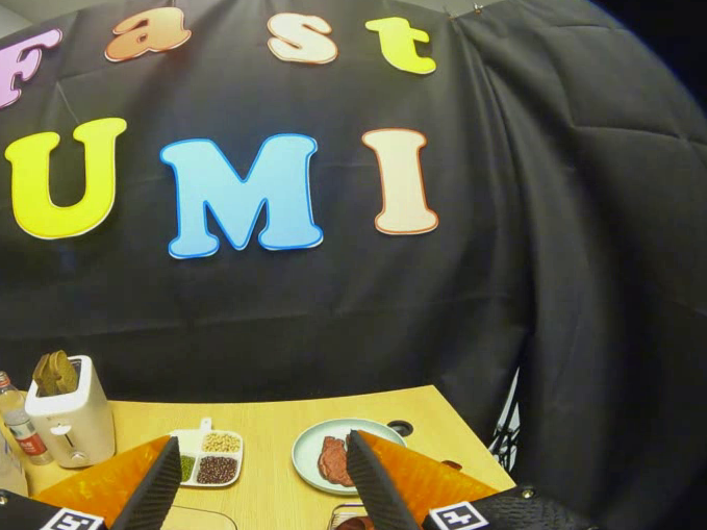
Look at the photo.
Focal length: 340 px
the spot at pixel (445, 166) range from camera ... 34.1 inches.
the spot at pixel (501, 110) depth ... 35.3 inches.
sensor-to-spot at pixel (193, 220) distance ... 25.9 inches.
the spot at pixel (173, 180) camera range ... 24.9 inches.
the spot at pixel (221, 370) distance from lens ... 28.2 inches.
the spot at pixel (6, 197) depth (from camera) ... 18.0 inches.
